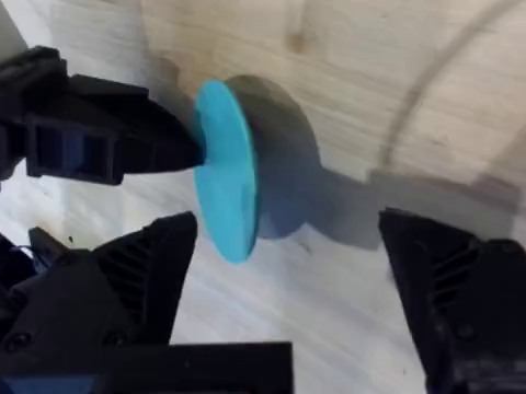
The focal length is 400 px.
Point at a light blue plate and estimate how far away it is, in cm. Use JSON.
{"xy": [226, 176], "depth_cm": 25.9}
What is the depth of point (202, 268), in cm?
34.5
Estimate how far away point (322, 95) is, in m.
0.229
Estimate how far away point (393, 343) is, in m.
0.255
